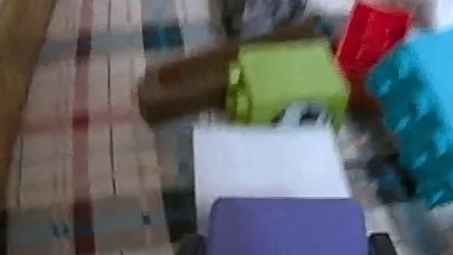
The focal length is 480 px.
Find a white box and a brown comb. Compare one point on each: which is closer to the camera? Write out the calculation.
White box: at (268, 161), depth ≈ 16.4 cm
Brown comb: at (190, 83), depth ≈ 19.7 cm
Depths: 16.4 < 19.7
Answer: white box
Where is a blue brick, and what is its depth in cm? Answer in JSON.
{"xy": [451, 118], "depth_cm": 16.5}
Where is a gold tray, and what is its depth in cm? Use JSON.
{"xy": [19, 55], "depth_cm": 18.3}
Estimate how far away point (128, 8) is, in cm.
25.3
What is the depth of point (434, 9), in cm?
25.5
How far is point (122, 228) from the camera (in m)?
0.163
